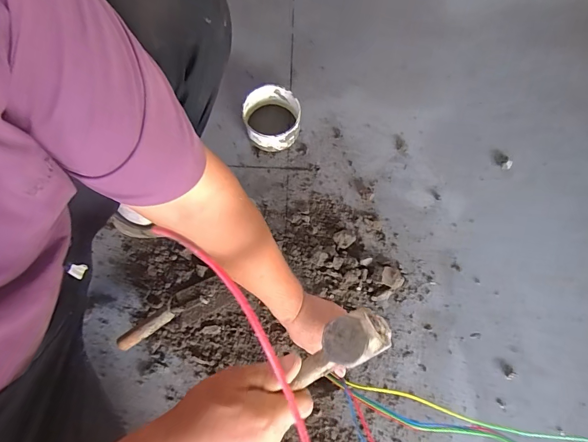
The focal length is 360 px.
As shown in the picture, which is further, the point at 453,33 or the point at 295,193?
the point at 453,33

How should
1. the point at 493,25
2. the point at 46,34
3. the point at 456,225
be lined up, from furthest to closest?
1. the point at 493,25
2. the point at 456,225
3. the point at 46,34

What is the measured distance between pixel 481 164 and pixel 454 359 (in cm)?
39.2

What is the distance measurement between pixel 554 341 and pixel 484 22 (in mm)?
693

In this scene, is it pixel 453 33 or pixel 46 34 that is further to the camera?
pixel 453 33

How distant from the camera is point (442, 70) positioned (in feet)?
2.592

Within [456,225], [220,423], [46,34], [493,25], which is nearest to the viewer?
[46,34]

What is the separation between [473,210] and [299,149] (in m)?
0.372

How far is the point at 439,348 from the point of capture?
0.660 meters

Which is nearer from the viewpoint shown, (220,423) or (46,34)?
(46,34)

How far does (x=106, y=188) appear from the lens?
286 mm

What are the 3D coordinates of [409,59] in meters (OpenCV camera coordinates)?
(0.257, -0.359, 0.801)

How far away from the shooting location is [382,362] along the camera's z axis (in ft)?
2.133

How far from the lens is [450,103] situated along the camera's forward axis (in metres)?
0.775

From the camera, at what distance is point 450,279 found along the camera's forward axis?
0.690m

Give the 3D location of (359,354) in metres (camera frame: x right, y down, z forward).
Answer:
(0.049, 0.101, 0.272)

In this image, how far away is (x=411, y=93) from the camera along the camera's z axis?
777 mm

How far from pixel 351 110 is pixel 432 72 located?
0.208 metres

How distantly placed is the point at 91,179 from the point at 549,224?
79.9 cm

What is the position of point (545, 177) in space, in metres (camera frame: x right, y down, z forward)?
(0.526, -0.091, 0.751)

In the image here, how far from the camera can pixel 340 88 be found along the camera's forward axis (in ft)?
2.521

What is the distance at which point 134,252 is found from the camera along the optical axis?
26.57 inches

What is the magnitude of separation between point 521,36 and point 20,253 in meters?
0.998
